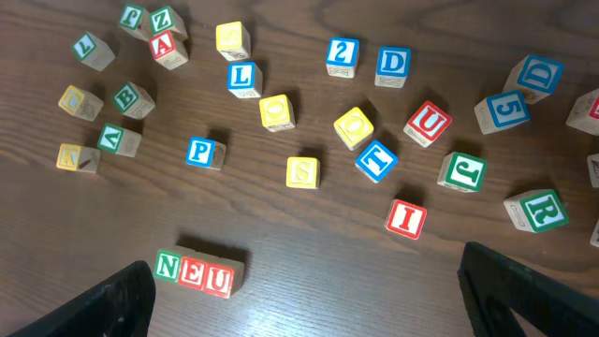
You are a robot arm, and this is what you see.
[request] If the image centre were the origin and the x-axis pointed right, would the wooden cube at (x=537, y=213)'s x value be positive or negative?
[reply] positive
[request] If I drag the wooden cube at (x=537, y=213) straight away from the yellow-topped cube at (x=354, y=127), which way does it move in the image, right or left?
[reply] right
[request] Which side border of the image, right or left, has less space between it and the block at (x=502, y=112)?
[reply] right
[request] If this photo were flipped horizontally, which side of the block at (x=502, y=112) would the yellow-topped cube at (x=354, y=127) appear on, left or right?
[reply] right
